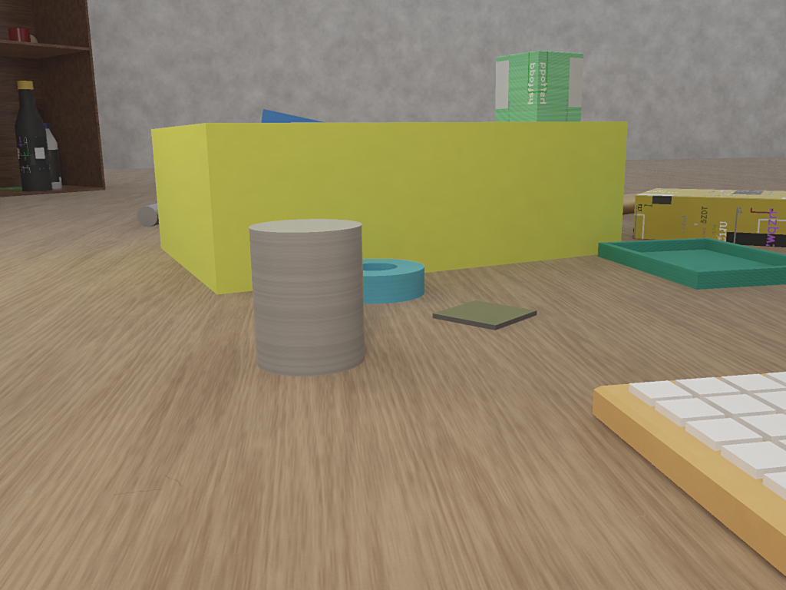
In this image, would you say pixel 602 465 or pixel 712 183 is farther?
pixel 712 183

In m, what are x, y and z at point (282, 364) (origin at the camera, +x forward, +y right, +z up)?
(0.338, -0.052, -0.033)

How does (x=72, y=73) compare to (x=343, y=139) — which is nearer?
(x=343, y=139)

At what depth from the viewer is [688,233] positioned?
0.735m

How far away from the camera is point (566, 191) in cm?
63.9

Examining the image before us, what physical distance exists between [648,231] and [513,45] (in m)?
2.453

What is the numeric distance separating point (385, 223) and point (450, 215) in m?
0.059

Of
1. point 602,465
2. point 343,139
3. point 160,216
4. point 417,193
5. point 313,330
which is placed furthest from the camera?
point 160,216

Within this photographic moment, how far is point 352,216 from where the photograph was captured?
1.815 feet

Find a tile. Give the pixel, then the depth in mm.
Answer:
[484,314], 436 mm

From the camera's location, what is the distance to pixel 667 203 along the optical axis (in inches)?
29.13

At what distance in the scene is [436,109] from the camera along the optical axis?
3.016m

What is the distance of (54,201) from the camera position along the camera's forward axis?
1.351 metres

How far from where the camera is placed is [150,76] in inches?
112.87

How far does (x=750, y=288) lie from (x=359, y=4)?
8.791 feet

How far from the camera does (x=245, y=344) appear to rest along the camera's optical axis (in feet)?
1.282

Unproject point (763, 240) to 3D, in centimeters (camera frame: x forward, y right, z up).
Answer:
(70.2, 36.1, 5.3)

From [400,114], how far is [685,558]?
2.934 m
